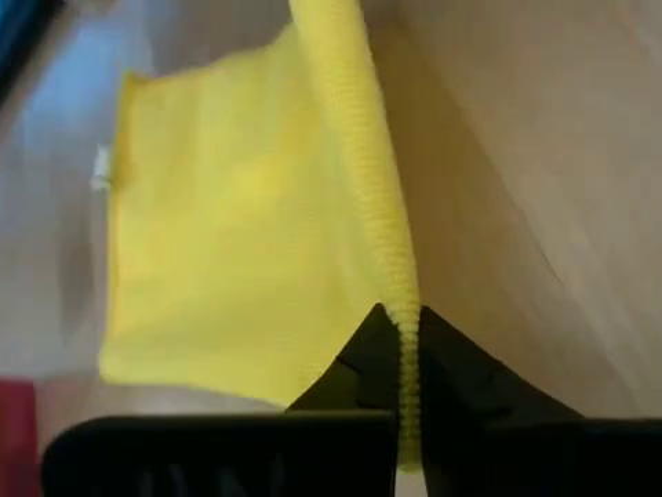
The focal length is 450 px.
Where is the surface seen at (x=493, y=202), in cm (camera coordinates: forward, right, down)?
(12.8, 4.8, -1.4)

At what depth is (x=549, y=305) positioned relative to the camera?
0.113 m

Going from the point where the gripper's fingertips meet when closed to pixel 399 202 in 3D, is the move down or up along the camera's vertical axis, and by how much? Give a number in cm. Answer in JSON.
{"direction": "up", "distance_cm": 3.1}

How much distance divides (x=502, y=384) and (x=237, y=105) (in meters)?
0.175

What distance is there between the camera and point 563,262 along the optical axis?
0.369 ft

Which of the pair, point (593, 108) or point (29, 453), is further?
point (29, 453)

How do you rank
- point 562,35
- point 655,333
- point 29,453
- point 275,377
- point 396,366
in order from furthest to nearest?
point 29,453
point 275,377
point 562,35
point 655,333
point 396,366

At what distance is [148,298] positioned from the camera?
0.225m

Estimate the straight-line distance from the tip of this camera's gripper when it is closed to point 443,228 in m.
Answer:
0.042

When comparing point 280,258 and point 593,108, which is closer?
point 593,108

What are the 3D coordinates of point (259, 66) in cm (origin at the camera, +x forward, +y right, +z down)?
(19.7, -3.0, -7.9)

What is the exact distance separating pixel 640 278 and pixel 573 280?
0.050 ft

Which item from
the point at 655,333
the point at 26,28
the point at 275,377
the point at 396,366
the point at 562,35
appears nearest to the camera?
the point at 396,366

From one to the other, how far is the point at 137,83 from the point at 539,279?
0.237 metres

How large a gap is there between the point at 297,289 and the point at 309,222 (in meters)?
0.025

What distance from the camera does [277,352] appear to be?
16.6 centimetres

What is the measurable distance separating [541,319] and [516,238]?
0.023 meters

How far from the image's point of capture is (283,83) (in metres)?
0.185

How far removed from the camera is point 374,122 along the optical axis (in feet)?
0.389

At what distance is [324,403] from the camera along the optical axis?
0.061m

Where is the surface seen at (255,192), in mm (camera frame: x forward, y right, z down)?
(188, -31, -23)

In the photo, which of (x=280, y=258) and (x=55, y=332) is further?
(x=55, y=332)

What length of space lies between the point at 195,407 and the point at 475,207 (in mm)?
149

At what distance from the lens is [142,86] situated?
0.829 feet

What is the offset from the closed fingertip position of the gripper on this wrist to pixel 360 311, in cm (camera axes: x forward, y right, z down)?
(3.8, -0.9, 0.1)

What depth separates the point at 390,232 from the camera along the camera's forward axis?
106 mm

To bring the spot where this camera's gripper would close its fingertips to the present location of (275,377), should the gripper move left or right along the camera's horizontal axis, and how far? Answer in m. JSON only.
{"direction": "left", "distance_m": 0.039}
